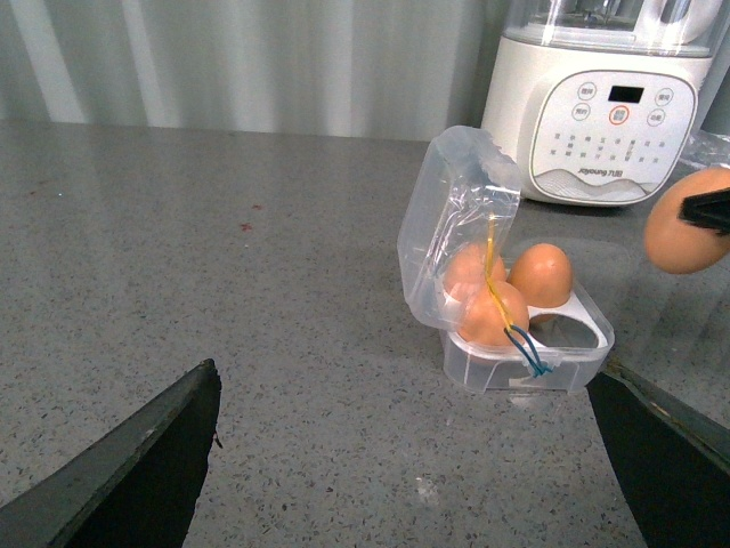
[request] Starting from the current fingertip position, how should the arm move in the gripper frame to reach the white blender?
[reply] right: 21.1cm, up: 2.1cm, forward: 38.6cm
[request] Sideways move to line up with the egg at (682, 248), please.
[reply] right: 16.4cm
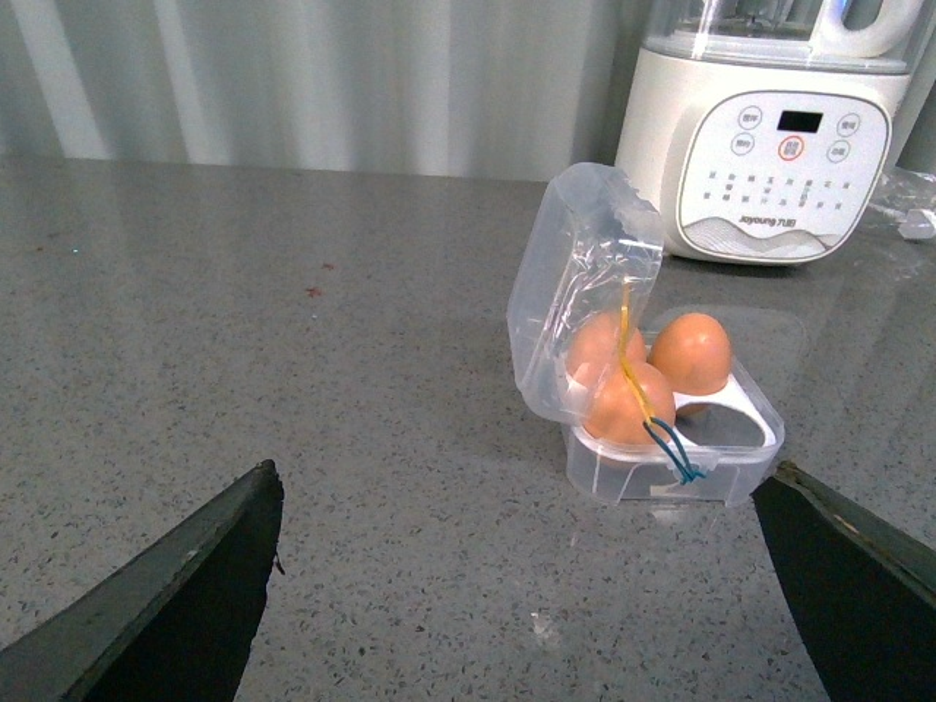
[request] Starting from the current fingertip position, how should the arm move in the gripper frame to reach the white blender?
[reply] right: 21.0cm, up: 1.8cm, forward: 38.7cm
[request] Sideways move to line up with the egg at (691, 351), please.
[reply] right: 10.3cm
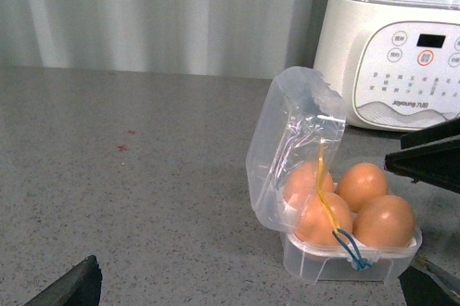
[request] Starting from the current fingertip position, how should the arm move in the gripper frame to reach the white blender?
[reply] right: 21.2cm, up: 2.0cm, forward: 38.7cm
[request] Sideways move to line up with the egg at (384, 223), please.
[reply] right: 10.2cm
